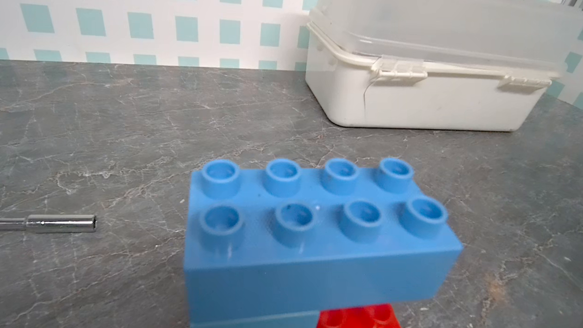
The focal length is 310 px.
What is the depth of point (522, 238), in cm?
22.9
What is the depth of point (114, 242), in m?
0.183
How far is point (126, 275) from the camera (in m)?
0.167
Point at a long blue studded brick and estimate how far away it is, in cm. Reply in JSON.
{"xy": [259, 268], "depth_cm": 6.4}
